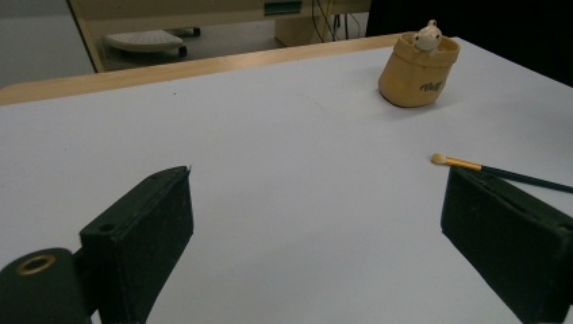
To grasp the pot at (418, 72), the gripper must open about 2.9 inches.
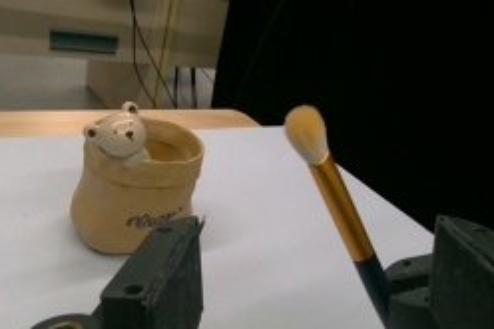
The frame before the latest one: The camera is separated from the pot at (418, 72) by 14.0 inches.
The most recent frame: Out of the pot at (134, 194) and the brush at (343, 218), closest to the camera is the brush.
